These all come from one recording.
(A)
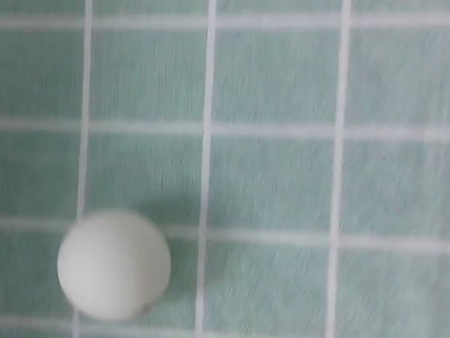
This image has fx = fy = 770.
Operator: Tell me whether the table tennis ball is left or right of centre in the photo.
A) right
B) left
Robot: B
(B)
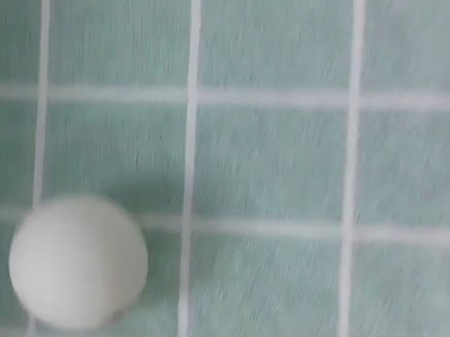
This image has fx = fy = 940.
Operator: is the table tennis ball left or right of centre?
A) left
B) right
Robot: A
